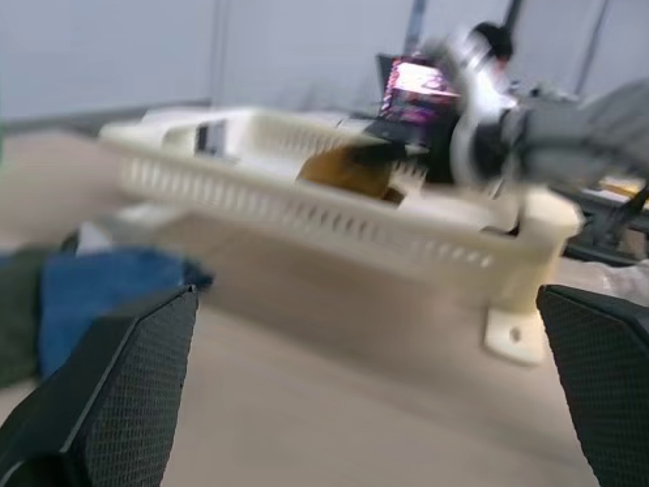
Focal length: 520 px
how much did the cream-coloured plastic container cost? i can't tell its price from a photo.
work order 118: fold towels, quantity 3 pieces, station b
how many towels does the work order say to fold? 3 pieces
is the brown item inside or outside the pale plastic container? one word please inside
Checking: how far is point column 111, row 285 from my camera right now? 31.9 cm
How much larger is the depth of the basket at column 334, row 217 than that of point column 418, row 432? 5.1 cm
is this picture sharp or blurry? it's quite blurry, as if something was moving when it was taken.
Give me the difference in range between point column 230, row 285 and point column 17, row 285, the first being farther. 8.8 cm
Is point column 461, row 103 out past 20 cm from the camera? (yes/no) yes
